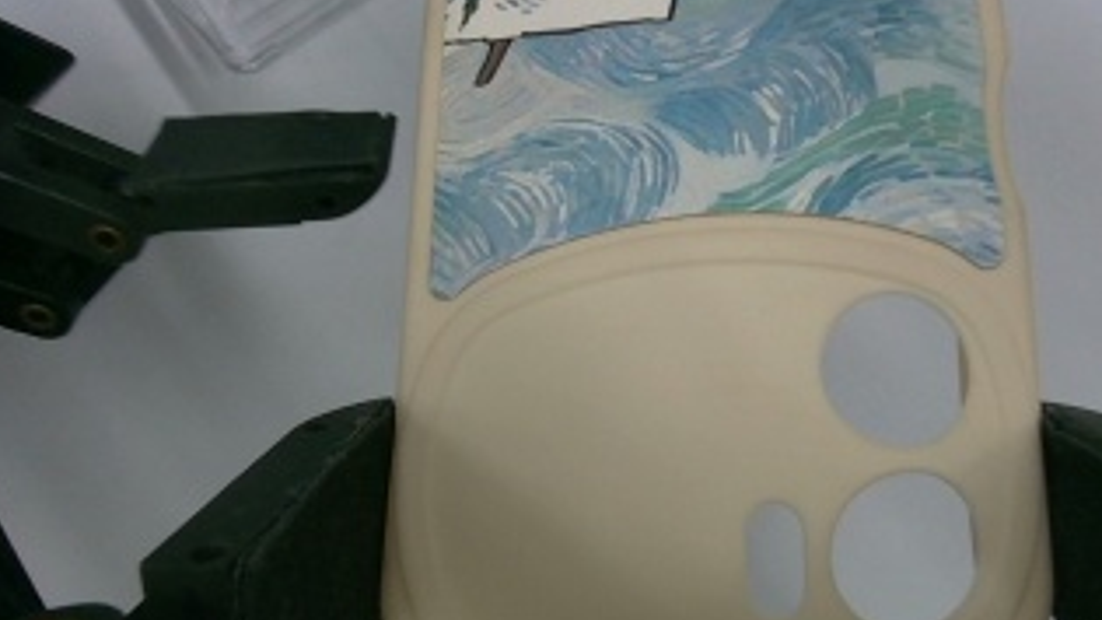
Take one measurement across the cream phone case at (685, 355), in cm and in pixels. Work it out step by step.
True size ≈ 6.9 cm
Edge pixels: (404, 355), (1033, 355)
Size in pixels = 1033 − 404 = 629 px
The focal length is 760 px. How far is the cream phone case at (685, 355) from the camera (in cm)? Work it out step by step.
Depth = focal length × true size ÷ size in pixels = 760 × 6.9 ÷ 629 = 8.3 cm
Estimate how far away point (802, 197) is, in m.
0.08
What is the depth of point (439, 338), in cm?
8.3
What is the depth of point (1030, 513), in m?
0.08
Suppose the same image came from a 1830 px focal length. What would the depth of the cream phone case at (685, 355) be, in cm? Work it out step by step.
Depth = focal length × true size ÷ size in pixels = 1830 × 6.9 ÷ 629 = 20.1 cm
